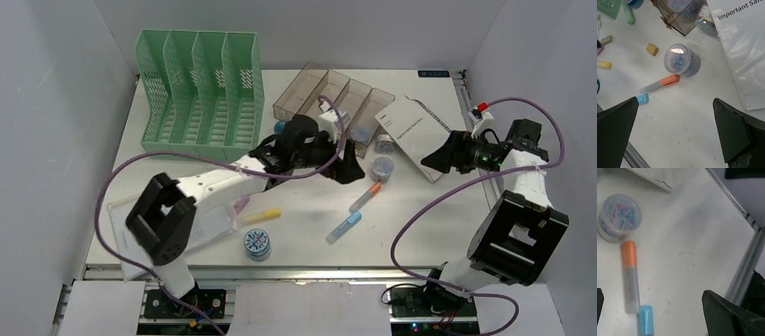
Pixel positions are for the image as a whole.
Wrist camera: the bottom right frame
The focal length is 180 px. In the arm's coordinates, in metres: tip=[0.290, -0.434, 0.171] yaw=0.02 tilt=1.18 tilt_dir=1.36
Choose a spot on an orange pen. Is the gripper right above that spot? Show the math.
Orange pen: pixel (629, 275)
Going straight down, the gripper lands at: (607, 303)
Gap right in the picture ≈ 0.028 m
Gap up in the picture ≈ 0.044 m
Picture right, in the arm's axes = (cos(yaw), sin(yaw)) = (cos(0.02), sin(0.02)) = (1.000, 0.020)
Picture up, in the arm's axes = (-sin(yaw), cos(yaw)) = (-0.020, 1.000)
Move = gap right × picture right + gap up × picture up = 0.028 × (1.000, 0.020) + 0.044 × (-0.020, 1.000) = (0.027, 0.045) m
Target = tip + move = (0.290, -0.434) + (0.027, 0.045) = (0.317, -0.389) m
Distance to move = √(0.027² + 0.045²) = 0.052 m
Lined up (within 0.02 m)? 0.052 ≥ 0.02, so no
